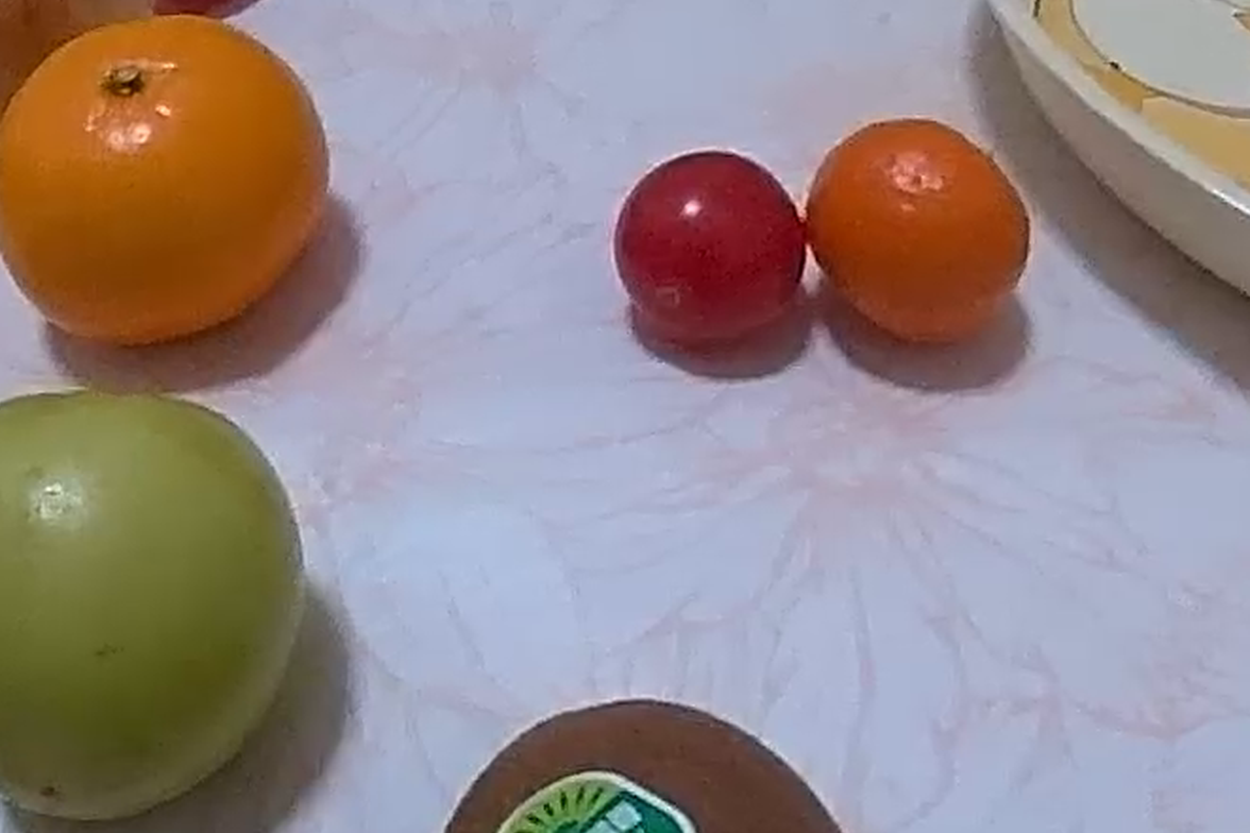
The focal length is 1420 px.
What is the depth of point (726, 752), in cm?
15.0
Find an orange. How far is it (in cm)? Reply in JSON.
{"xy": [161, 161], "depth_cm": 20.6}
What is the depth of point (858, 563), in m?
0.205
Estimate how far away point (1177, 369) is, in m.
0.224
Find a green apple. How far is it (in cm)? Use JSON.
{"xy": [97, 563], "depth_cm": 15.7}
